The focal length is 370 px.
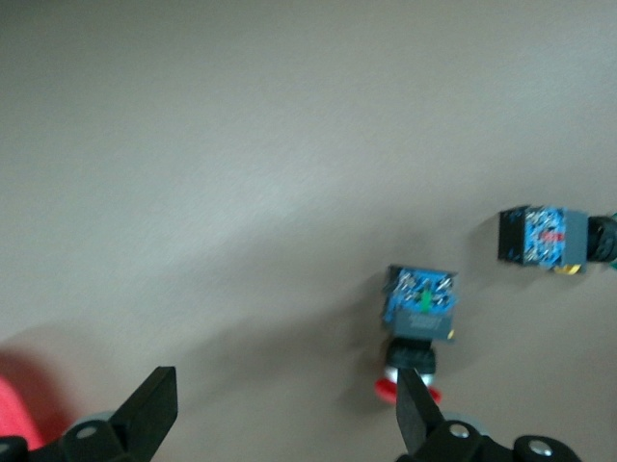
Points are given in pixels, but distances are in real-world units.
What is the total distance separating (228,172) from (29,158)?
0.119 meters

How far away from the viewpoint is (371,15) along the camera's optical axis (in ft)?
0.779

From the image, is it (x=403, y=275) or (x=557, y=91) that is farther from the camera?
(x=557, y=91)

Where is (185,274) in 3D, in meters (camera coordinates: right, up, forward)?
(-0.077, -0.024, 0.229)

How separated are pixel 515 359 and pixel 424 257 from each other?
92 millimetres

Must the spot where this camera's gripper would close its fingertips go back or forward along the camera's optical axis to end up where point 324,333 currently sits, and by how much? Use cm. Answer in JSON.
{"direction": "forward", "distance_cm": 7.2}

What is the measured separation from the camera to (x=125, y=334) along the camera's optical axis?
0.743 ft

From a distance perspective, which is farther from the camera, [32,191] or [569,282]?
[569,282]

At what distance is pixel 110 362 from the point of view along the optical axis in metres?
0.226

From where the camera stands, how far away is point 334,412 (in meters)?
0.237

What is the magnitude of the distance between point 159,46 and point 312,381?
22.9 cm

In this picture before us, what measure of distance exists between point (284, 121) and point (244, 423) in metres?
0.191

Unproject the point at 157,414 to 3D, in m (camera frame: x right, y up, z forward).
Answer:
(-0.055, -0.064, 0.131)

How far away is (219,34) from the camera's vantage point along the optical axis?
230 mm

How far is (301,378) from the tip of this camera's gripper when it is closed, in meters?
0.076

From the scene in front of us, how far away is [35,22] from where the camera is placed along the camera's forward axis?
0.729ft

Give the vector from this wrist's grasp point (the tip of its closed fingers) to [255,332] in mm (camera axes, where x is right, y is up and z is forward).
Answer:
(-24, 1, 69)

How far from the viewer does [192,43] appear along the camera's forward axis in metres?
0.229

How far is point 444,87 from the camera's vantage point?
0.790ft

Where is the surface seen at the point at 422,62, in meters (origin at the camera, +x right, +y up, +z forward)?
(0.072, 0.112, 0.240)

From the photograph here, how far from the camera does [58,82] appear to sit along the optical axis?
0.223 metres

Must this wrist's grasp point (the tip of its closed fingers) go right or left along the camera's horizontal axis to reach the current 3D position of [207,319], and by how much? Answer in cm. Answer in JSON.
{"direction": "left", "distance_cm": 5.4}

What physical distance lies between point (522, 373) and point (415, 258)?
0.106 meters

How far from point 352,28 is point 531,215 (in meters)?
0.160
